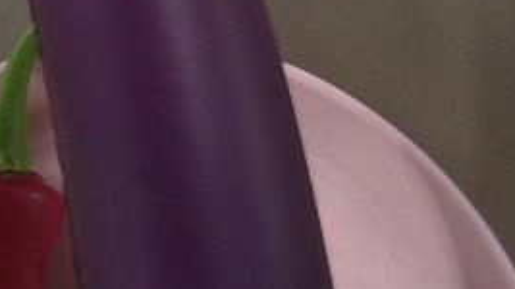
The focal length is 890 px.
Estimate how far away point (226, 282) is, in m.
0.10
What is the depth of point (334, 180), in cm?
22.5
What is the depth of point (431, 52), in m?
0.23
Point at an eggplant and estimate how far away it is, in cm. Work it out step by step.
Pixel: (201, 264)
Opposite edges: (46, 90), (277, 46)
Apparent size = sqrt((277 - 46)**2 + (90 - 46)**2) = 235 px
Actual size ~ 2.9 cm
Depth = focal length * actual size / apparent size = 890 * 2.9 / 235 = 11.0 cm
